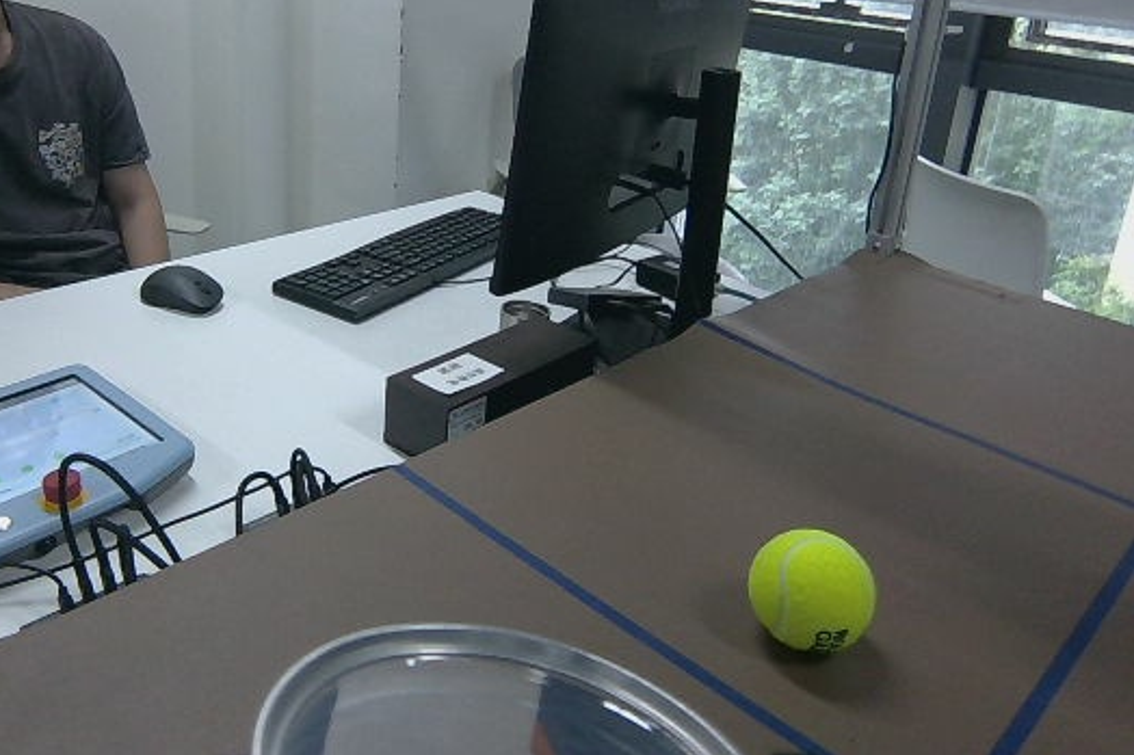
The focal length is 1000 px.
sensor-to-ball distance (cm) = 55.3
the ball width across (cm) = 6.7
